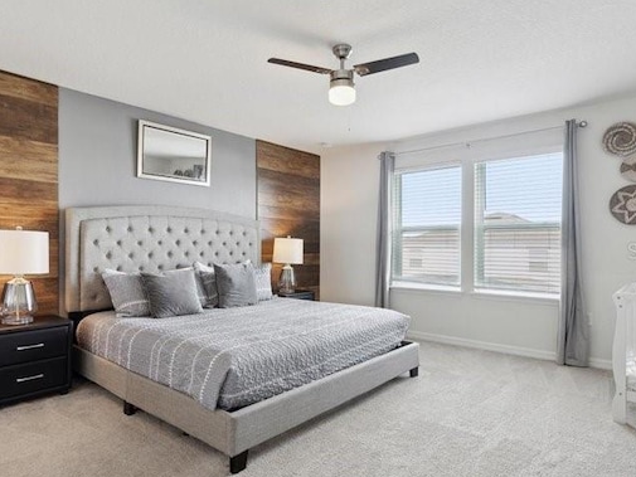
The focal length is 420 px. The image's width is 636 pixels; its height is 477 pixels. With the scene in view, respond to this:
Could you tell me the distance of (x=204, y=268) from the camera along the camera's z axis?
424 centimetres

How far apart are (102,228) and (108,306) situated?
2.32 feet

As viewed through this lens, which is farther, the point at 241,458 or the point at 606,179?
the point at 606,179

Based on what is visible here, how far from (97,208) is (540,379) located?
418cm

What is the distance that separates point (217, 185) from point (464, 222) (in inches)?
114

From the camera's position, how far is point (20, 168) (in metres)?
3.39

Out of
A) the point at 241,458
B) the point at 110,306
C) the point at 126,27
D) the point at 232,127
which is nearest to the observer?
the point at 241,458

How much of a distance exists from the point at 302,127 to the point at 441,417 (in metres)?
3.34

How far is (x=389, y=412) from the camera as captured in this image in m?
2.90

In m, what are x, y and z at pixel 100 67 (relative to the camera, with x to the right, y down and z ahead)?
(-1.66, -1.30, 3.24)

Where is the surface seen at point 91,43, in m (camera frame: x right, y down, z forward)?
(-1.52, -1.31, 2.86)

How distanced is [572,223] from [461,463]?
2.84 meters

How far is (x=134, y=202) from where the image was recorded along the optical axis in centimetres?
412

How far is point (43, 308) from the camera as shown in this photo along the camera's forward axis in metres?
3.49

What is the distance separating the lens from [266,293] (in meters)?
4.51

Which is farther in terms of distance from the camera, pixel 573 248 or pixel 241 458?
pixel 573 248

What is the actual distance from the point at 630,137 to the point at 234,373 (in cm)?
403

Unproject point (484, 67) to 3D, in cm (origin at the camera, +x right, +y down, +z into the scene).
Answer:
(126, -130, 320)

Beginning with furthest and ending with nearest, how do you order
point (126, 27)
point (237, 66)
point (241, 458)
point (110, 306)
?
point (110, 306)
point (237, 66)
point (126, 27)
point (241, 458)

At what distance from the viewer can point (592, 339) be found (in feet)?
13.2

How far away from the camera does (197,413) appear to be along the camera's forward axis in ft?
7.46

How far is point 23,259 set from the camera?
2.95 meters

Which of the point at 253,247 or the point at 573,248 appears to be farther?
the point at 253,247
